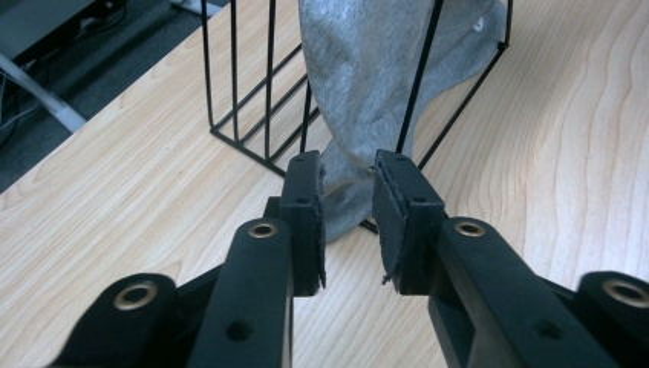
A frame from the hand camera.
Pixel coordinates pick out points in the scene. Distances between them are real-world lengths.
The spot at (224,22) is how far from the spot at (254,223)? The distance is about 34.0 cm.
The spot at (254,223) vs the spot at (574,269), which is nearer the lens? The spot at (254,223) is closer to the camera.
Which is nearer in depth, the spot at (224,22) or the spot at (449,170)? The spot at (449,170) is nearer.
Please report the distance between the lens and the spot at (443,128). Somewhere near 23.9 cm.
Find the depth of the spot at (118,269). 22.4 cm from the camera.
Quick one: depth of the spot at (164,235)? Somewhere near 23.2 cm.
